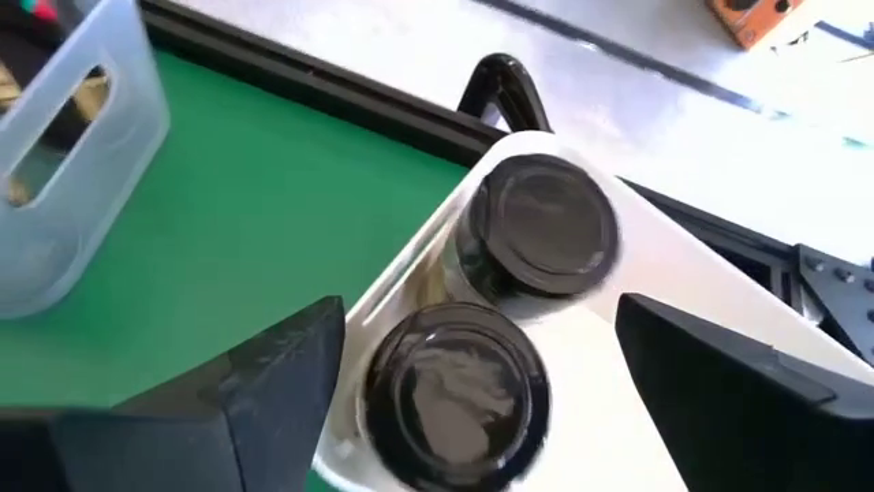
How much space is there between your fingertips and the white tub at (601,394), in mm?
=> 151 mm.
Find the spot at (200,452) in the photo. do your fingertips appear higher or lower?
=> Higher.
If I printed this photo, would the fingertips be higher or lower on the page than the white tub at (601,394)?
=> Higher.
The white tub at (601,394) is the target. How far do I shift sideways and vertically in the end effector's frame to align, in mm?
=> Right by 73 mm and down by 96 mm.
